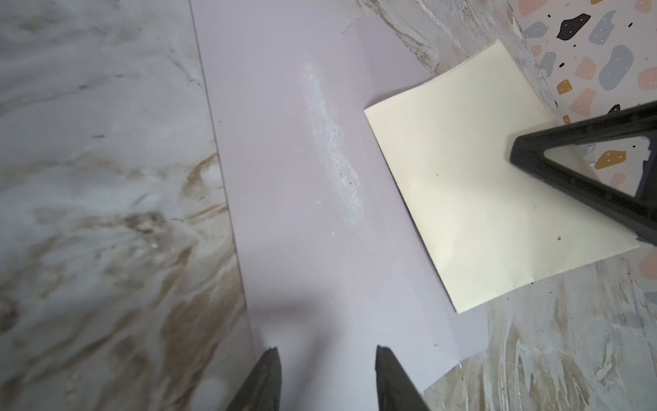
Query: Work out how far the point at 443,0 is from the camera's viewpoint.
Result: 31.0 cm
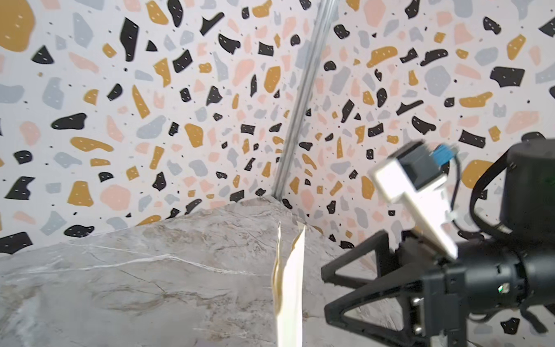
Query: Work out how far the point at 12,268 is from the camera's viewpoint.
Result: 43.9 cm
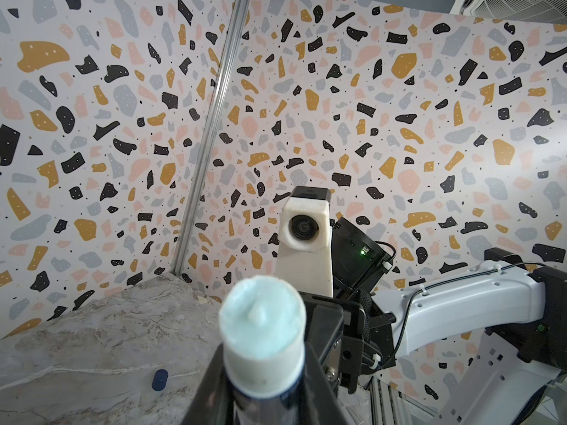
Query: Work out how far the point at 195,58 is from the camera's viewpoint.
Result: 65.5 cm
